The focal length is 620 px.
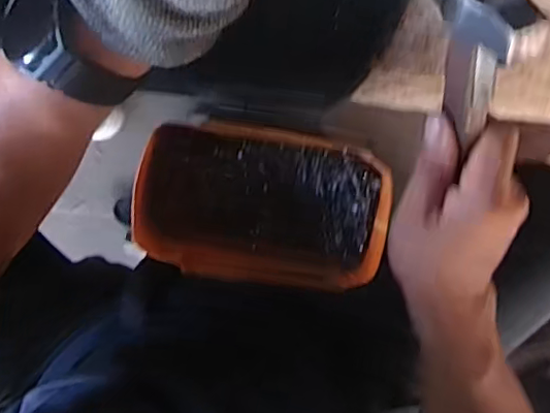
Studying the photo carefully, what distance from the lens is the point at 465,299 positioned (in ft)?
1.309

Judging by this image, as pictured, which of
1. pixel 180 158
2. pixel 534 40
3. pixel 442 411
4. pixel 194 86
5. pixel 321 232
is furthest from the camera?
pixel 194 86

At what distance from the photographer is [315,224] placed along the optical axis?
55.7 centimetres

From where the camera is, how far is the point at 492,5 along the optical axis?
28.4 centimetres

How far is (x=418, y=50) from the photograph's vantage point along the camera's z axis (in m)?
0.407

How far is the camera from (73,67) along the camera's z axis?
11.65 inches

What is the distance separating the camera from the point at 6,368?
1.759 feet

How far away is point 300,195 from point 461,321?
0.642 feet

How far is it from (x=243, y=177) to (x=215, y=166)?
0.026 metres

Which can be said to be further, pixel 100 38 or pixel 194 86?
pixel 194 86

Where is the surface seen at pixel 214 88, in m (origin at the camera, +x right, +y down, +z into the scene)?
(-0.091, -0.177, 0.919)

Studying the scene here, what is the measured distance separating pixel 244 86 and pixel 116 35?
0.635 m

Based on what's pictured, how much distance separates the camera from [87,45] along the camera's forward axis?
291 millimetres

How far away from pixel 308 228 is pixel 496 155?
229mm

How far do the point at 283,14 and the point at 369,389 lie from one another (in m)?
0.542

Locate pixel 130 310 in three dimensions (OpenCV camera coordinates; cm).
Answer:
(-12.6, 9.1, 53.5)

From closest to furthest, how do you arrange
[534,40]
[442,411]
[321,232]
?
[534,40]
[442,411]
[321,232]

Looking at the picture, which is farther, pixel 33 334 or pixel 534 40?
pixel 33 334

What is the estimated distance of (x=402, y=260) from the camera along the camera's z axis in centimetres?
39.5

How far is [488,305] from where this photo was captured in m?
0.413

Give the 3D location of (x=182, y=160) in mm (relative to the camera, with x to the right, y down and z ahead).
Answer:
(-77, -38, 509)

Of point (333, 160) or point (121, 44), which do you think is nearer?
point (121, 44)

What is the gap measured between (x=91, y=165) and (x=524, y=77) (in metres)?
0.661
